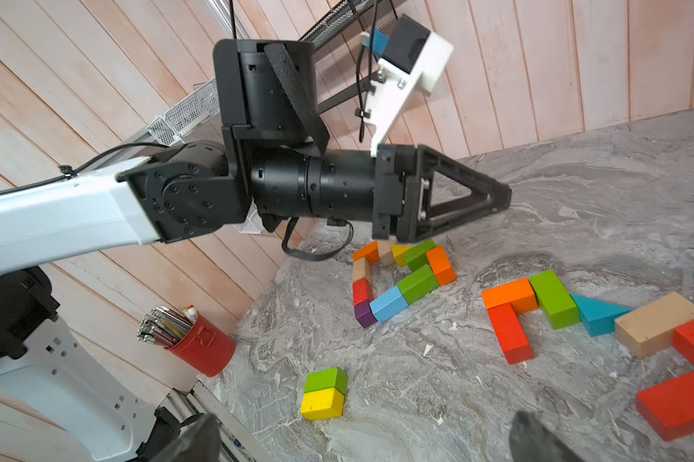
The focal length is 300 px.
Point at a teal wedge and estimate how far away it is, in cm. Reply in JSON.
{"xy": [598, 314], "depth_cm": 31.7}
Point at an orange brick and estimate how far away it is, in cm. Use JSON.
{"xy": [508, 294], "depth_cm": 38.7}
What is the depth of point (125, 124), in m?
0.644
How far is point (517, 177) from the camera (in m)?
0.579
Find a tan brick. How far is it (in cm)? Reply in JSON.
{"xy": [656, 323], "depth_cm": 28.4}
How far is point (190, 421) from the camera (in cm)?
58.6
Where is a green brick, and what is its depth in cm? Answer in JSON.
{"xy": [554, 298], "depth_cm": 35.0}
